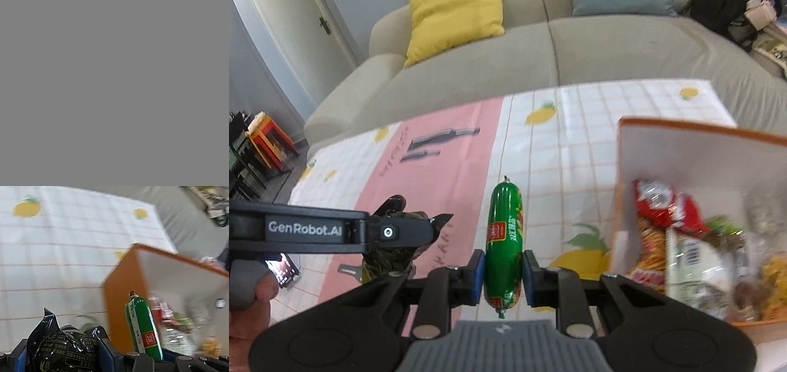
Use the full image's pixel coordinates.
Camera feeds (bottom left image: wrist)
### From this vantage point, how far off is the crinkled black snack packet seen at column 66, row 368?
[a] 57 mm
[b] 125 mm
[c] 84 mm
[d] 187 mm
[b]

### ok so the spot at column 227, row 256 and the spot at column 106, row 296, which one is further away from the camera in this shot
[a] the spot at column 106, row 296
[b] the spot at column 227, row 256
[b]

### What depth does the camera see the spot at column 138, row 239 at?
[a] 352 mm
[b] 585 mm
[b]

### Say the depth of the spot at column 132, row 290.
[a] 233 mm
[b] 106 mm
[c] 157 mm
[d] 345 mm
[d]

